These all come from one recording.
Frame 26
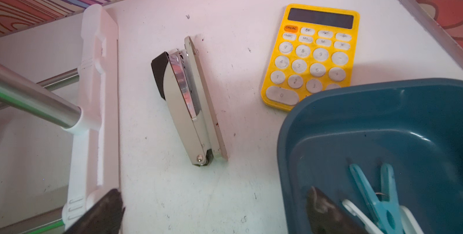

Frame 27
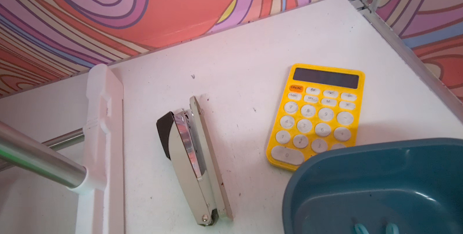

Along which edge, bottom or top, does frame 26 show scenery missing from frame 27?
bottom
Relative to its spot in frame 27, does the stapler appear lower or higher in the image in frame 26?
higher
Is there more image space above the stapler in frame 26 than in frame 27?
no
